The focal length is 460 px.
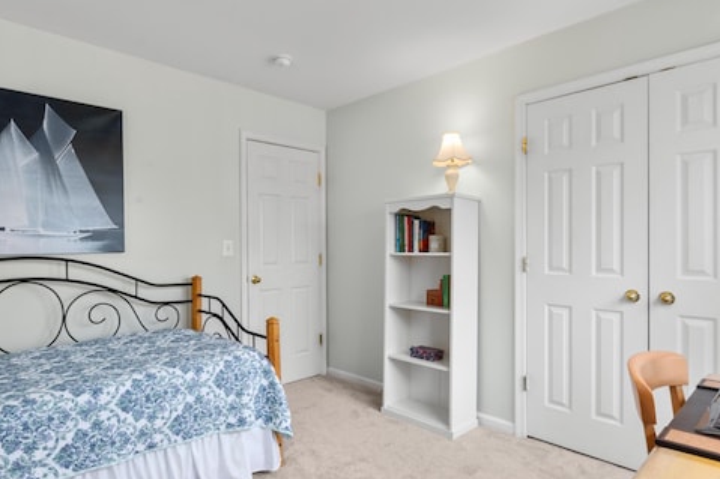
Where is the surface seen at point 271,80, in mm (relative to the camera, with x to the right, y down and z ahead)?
(-656, -1164, 3275)

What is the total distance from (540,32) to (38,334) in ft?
10.9

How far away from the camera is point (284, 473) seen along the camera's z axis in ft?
7.52

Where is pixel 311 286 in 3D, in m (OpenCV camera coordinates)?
(-0.43, 0.40, 3.93)

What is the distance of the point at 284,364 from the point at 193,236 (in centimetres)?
133

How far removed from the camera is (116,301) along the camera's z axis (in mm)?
2745

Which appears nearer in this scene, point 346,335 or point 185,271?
point 185,271

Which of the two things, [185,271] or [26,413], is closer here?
[26,413]

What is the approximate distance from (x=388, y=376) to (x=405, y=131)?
70.2 inches

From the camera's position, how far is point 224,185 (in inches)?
130

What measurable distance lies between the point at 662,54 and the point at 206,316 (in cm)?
307

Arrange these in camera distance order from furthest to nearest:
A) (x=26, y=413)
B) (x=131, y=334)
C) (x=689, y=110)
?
(x=131, y=334), (x=689, y=110), (x=26, y=413)

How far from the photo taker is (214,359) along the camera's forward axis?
218 centimetres

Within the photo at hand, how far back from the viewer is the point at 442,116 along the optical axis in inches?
127

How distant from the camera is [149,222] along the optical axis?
2.89 m

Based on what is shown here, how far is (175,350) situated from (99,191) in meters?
1.11

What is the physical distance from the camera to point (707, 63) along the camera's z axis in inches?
87.4

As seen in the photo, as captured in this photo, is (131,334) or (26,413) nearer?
(26,413)

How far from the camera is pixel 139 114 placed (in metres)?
2.85

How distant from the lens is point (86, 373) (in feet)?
6.29

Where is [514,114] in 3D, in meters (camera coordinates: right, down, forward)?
(0.93, -0.76, 2.86)

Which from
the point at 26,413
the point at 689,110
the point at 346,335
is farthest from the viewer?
the point at 346,335

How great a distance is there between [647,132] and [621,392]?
1.34m
